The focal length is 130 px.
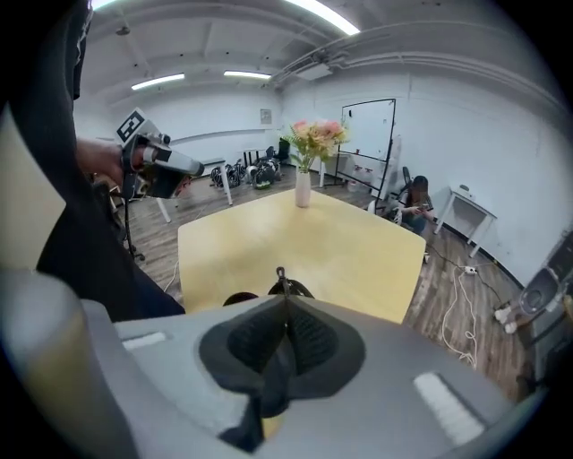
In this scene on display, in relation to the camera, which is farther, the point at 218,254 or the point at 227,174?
the point at 227,174

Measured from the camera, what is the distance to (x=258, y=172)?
2850 millimetres

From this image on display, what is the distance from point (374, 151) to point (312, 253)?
2.29m

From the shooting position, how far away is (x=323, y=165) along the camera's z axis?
2788 mm

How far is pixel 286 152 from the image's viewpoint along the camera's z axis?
16.154ft

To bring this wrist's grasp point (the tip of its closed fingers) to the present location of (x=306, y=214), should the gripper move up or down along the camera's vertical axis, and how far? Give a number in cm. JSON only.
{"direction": "up", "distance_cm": 10.7}

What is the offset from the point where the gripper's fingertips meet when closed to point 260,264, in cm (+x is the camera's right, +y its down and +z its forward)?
(-5.2, 2.5, 18.5)

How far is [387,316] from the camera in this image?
179 mm

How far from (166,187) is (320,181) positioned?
3.12 m

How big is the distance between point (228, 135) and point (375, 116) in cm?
440.5

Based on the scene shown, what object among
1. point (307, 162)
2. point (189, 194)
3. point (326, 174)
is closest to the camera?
point (307, 162)

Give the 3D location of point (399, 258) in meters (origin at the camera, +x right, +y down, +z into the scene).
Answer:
(0.290, 0.074, 0.285)

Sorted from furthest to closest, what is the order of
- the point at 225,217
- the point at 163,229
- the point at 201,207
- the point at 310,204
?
the point at 201,207, the point at 163,229, the point at 310,204, the point at 225,217

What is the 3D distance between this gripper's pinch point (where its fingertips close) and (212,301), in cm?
19.0

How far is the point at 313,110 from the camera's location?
325.5 centimetres

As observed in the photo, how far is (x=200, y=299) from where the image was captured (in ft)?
0.71

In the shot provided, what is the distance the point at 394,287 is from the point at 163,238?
238.0 centimetres

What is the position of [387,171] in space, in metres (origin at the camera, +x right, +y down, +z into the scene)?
(2.035, -1.189, 2.254)

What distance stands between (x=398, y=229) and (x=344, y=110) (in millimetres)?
2915

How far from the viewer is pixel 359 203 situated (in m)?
2.36

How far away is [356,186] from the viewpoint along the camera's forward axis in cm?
281.5

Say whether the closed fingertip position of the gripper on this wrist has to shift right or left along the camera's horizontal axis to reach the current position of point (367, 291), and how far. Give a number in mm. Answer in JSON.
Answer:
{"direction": "right", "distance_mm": 162}

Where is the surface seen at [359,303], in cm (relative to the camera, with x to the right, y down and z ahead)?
(12.9, 13.2, 20.8)

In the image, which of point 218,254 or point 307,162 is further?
point 307,162

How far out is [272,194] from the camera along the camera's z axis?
2.73m

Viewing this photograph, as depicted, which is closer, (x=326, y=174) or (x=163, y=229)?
(x=163, y=229)

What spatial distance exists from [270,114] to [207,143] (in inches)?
103.82
